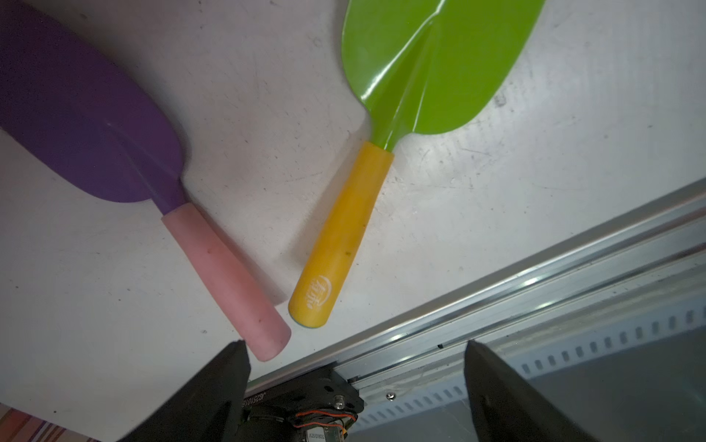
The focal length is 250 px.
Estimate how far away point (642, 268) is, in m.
0.170
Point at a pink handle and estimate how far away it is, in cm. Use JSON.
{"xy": [243, 302], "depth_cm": 14.7}
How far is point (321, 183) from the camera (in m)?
0.141
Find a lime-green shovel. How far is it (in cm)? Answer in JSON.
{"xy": [430, 54], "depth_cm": 10.5}
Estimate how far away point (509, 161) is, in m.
0.134
